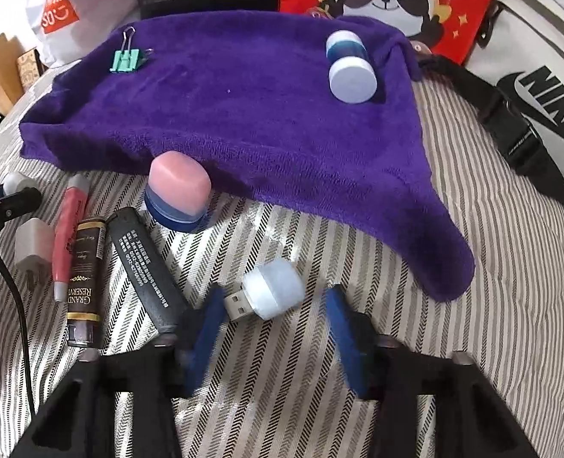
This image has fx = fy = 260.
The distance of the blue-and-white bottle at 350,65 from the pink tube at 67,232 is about 21.8 centimeters.
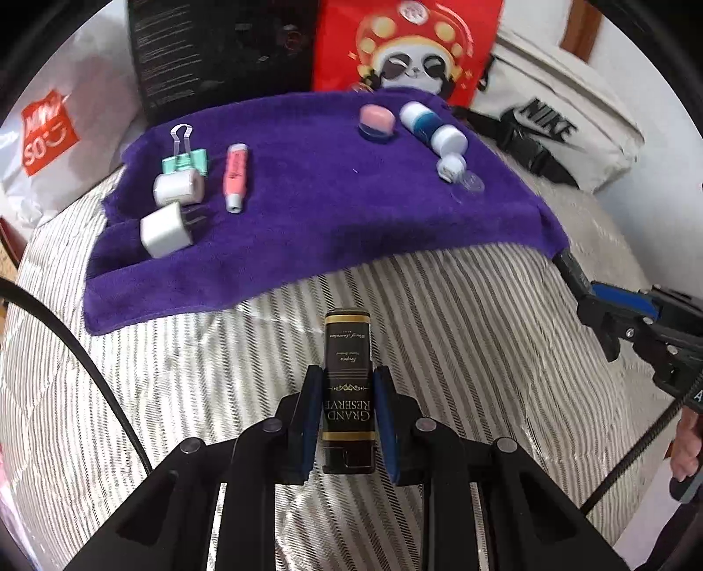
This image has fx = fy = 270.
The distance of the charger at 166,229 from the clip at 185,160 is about 9.3 centimeters.
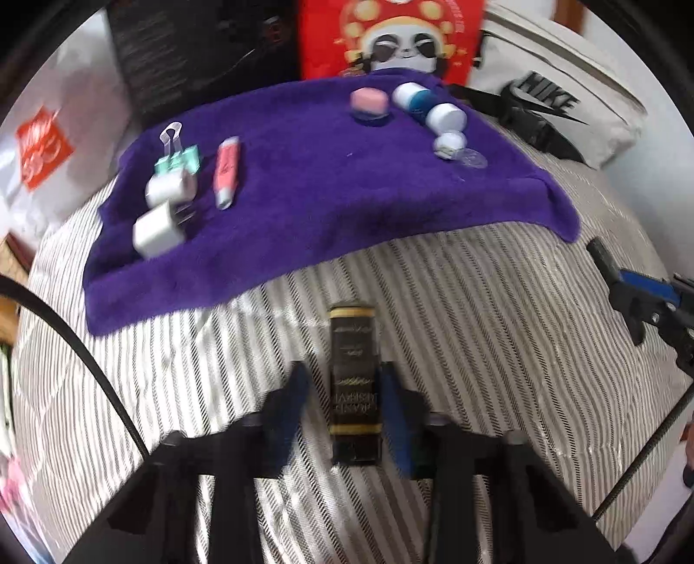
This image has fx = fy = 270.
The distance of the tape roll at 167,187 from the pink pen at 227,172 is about 4.7 centimeters.
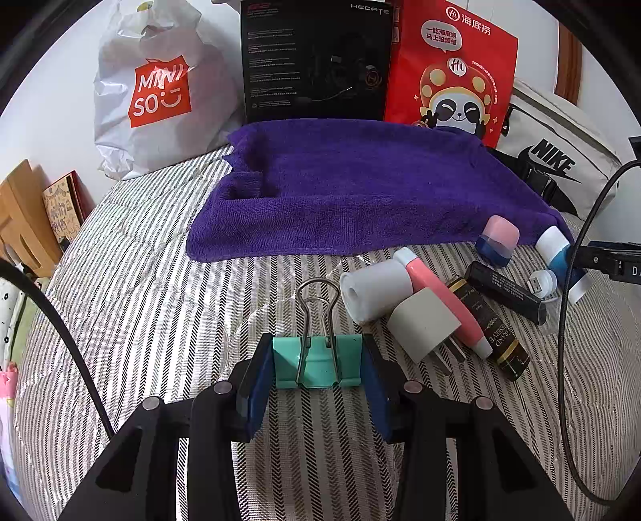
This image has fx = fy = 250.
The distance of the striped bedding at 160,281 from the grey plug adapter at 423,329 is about 17.1 centimeters.
